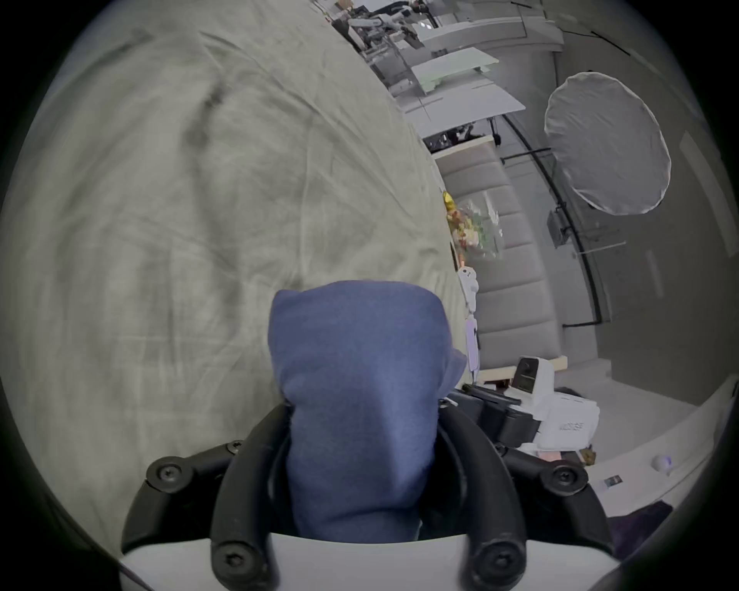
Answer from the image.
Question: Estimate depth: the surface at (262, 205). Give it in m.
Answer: About 0.10 m.

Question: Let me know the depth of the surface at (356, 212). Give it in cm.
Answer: About 19 cm.

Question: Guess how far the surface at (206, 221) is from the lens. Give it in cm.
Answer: About 8 cm.

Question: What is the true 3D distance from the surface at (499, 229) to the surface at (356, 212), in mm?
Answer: About 672 mm.

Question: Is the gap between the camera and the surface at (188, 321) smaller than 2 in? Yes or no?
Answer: No.

